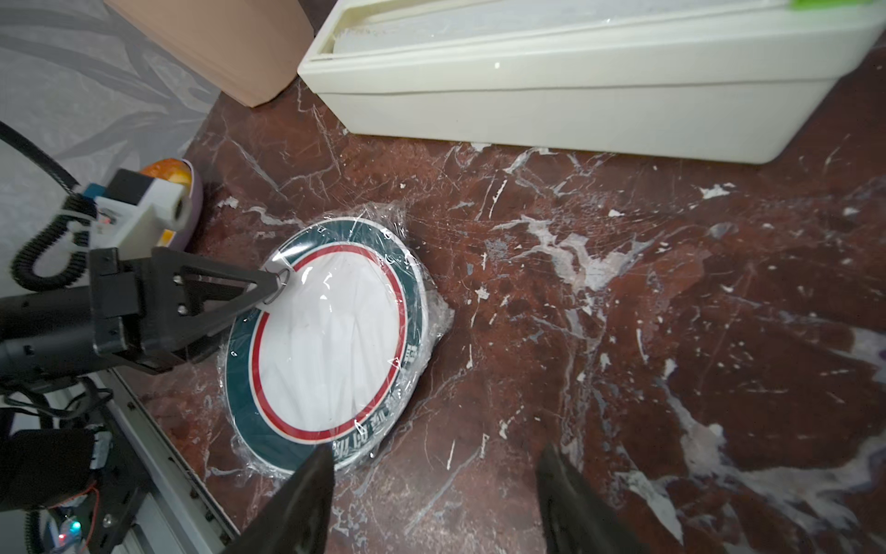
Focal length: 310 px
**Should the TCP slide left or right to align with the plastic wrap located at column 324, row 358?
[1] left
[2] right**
[1]

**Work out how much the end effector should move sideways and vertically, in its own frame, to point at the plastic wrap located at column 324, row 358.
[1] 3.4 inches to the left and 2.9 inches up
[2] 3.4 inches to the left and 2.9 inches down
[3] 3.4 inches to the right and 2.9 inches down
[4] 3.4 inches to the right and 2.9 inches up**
[2]

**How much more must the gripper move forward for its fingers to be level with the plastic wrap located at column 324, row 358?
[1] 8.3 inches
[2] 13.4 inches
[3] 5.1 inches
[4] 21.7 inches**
[3]

